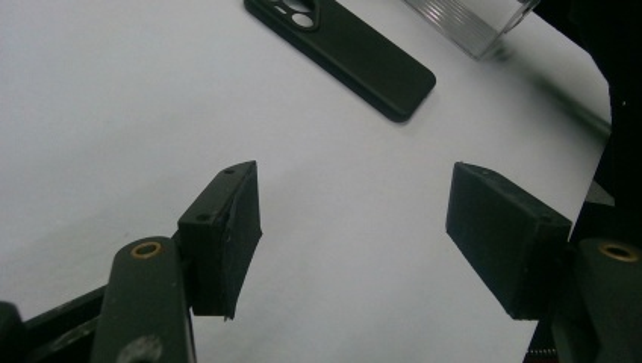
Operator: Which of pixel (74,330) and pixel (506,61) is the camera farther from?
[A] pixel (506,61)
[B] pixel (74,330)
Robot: [A]
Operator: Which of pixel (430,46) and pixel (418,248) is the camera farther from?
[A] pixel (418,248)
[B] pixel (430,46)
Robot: [B]
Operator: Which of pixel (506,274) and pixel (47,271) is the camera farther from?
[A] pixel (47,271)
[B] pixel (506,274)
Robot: [A]
